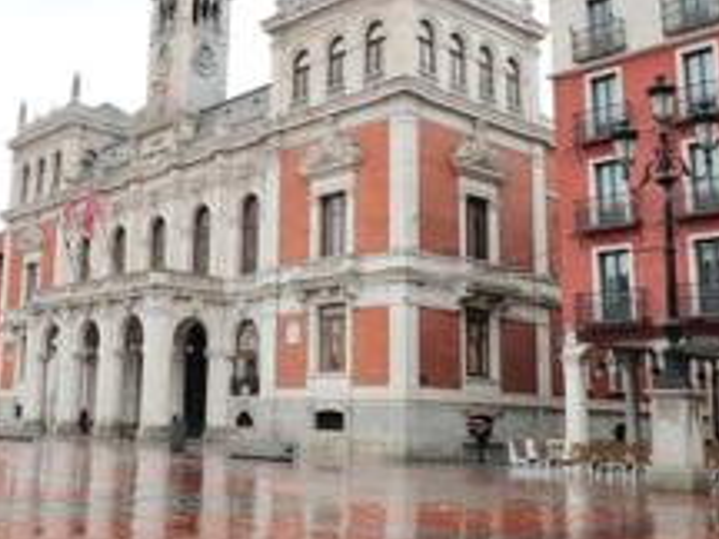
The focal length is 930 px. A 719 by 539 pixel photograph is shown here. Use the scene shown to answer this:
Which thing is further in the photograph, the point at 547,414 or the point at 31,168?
the point at 31,168

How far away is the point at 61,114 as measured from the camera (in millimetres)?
41466

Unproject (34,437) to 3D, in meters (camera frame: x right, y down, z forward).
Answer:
(-11.43, 5.90, 31.35)

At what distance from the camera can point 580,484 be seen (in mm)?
17485

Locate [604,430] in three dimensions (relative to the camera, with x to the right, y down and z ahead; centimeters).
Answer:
(765, 521, 3163)

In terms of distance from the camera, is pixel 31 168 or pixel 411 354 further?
pixel 31 168

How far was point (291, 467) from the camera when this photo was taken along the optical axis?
2100 centimetres

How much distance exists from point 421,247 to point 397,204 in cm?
144

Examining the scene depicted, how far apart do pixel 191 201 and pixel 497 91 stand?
38.0 feet

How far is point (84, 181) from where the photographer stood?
39885mm

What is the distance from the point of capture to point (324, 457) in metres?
26.3

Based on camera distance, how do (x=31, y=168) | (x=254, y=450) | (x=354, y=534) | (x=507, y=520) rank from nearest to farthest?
1. (x=354, y=534)
2. (x=507, y=520)
3. (x=254, y=450)
4. (x=31, y=168)

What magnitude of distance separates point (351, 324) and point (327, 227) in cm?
365

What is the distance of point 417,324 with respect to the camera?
27236 millimetres

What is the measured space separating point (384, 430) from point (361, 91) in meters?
10.5

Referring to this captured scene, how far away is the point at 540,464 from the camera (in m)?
22.3

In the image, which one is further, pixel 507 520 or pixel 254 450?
pixel 254 450

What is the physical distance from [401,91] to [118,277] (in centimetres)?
1245

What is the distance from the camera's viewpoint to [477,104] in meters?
30.7

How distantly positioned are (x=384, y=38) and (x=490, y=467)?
44.2ft

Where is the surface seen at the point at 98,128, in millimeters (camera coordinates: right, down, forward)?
(-12165, -6531, 41575)

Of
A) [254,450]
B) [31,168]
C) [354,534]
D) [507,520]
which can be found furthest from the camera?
[31,168]

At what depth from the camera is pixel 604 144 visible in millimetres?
25706
